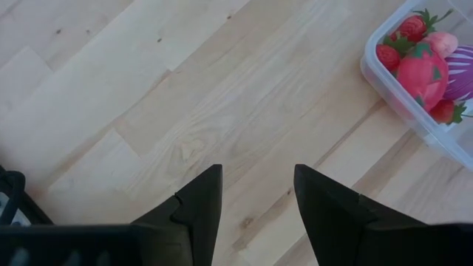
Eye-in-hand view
- For the magenta striped ball, what's the left/right correction for the gripper in millimetres? A rough figure will do. Answer in JSON. Count left as positive.
- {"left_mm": -207}
- sideways move needed to align with the big red strawberry seen at [421, 74] in millimetres? A rough figure will do. Answer in JSON. Count left as positive.
- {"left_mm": -161}
- Does the small strawberry seen at [446, 113] lie left or right of the jaws? Answer in JSON.
- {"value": "right"}
